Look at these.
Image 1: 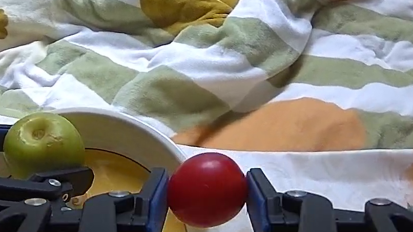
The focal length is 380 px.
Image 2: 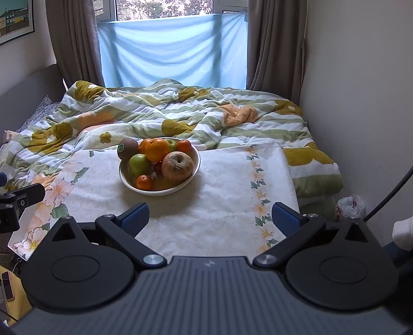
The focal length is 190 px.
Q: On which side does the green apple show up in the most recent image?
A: left
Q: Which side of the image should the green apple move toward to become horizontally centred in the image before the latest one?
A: right
